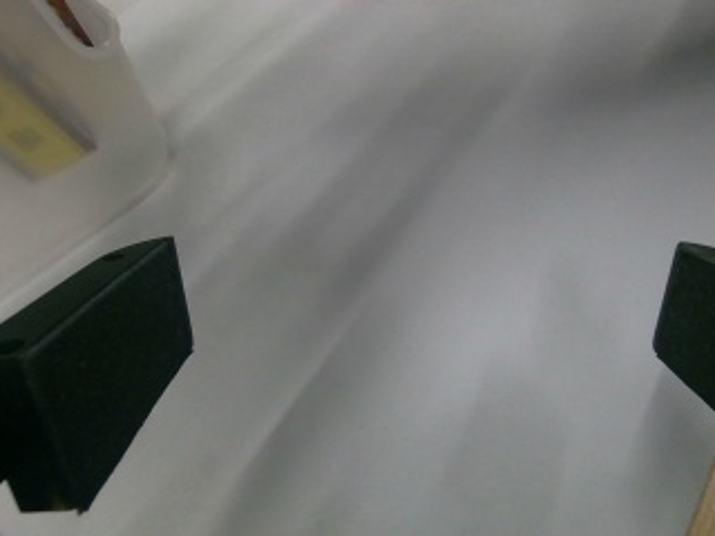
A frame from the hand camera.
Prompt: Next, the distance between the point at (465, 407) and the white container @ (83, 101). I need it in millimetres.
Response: 134

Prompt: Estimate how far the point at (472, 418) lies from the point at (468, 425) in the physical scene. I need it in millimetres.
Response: 2

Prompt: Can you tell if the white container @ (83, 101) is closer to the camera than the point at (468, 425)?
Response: no

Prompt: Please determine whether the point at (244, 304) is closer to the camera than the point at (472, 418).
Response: no

